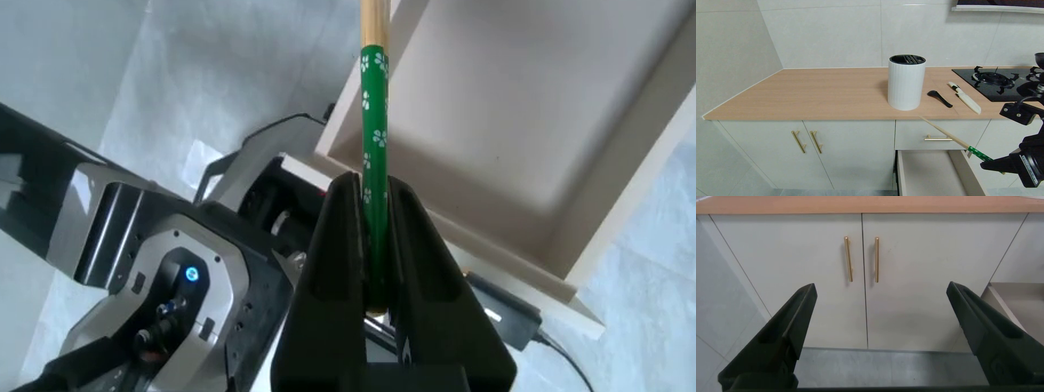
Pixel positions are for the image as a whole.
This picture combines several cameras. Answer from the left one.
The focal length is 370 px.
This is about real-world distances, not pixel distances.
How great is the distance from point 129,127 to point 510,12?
1150mm

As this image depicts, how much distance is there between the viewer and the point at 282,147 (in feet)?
2.664

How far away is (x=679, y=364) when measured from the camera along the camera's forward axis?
2.852 ft

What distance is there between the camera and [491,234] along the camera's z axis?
1.917 ft

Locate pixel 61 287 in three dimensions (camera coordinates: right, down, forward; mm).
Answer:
(-1084, 346, 1387)

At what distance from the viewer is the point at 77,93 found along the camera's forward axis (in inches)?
42.45

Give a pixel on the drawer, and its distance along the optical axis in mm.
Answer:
(527, 128), 561 mm

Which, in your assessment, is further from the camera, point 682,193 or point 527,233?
point 682,193

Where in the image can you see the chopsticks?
(372, 61)

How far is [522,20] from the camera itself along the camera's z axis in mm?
549

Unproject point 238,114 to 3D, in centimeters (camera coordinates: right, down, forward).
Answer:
(-31.8, -23.5, 107.8)

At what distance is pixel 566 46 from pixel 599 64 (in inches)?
2.04

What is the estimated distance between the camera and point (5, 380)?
1459 millimetres

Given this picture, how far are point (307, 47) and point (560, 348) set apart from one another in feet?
3.291

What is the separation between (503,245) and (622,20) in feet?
1.134

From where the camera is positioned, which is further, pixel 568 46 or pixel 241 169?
pixel 241 169

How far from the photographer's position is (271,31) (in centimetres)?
102.1

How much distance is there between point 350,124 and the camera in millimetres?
496

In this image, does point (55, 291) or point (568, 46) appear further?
point (55, 291)
